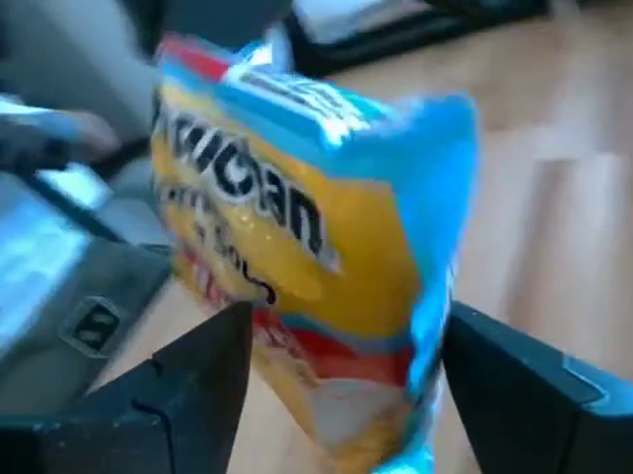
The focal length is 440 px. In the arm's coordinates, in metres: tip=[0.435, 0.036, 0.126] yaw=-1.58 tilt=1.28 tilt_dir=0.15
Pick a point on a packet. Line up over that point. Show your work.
Packet: pixel (321, 231)
Going straight down, the gripper lands at: (343, 319)
Offset right in the image ≈ 0.010 m (measured parallel to the ground, though from here the point appears left of the landing spot)
Offset up in the image ≈ -0.009 m (measured parallel to the ground, though from here the point appears above the landing spot)
Image right, in the arm's axes = (cos(yaw), sin(yaw)) = (cos(-1.58), sin(-1.58)) = (-0.009, -1.000)
Image up, in the arm's axes = (-sin(yaw), cos(yaw)) = (1.000, -0.009)
Move = offset right * image right + offset up * image up = 0.010 * (-0.009, -1.000) + (-0.009) * (1.000, -0.009) = (-0.009, -0.010) m
New position = tip + move = (0.435, 0.036) + (-0.009, -0.010) = (0.426, 0.026) m
Distance to move = sqrt((-0.009)^2 + (-0.010)^2) = 0.013 m
Lined up to begin with (within 0.02 m)? 0.013 < 0.02, so yes
